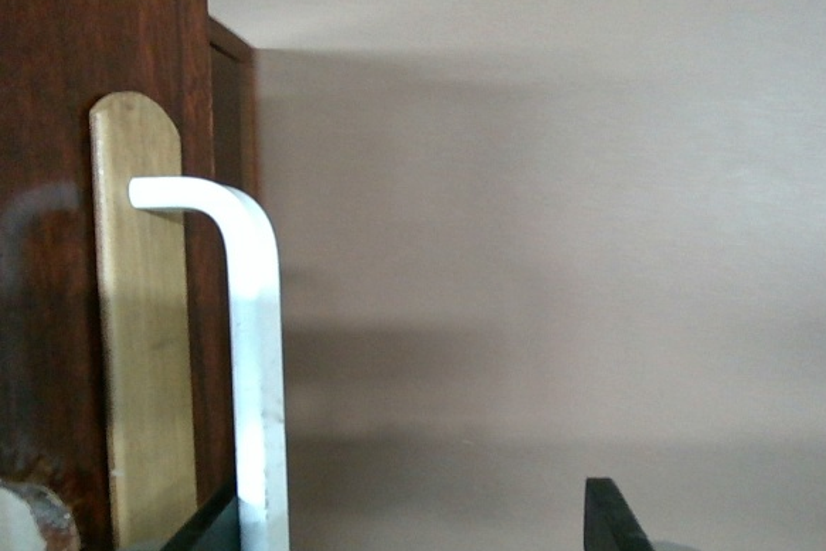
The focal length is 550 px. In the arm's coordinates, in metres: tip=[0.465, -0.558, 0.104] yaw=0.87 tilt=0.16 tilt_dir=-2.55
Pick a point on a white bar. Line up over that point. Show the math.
White bar: at (252, 279)
Spot straight below the gripper: (474, 413)
Error right in the picture ~ -0.027 m
Error up in the picture ~ 0.069 m
Picture right, in the arm's axes = (cos(yaw), sin(yaw)) = (cos(0.87), sin(0.87)) = (0.645, 0.764)
Picture up, in the arm's axes = (-sin(yaw), cos(yaw)) = (-0.764, 0.645)
Move = error right * picture right + error up * picture up = -0.027 * (0.645, 0.764) + 0.069 * (-0.764, 0.645) = (-0.070, 0.024) m
Target = tip + move = (0.465, -0.558) + (-0.070, 0.024) = (0.395, -0.534) m
Distance to move = sqrt((-0.070)**2 + 0.024**2) = 0.074 m
Lined up already (within 0.02 m)? 0.074 >= 0.02, so no
